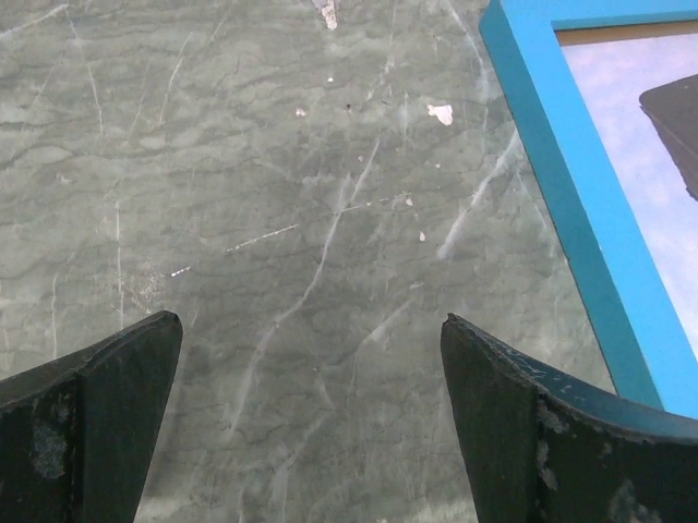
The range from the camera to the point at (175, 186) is 18 centimeters.
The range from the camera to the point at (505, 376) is 10 centimeters.
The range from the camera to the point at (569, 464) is 7 centimeters.
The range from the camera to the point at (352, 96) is 21 centimeters.
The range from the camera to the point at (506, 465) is 10 centimeters.
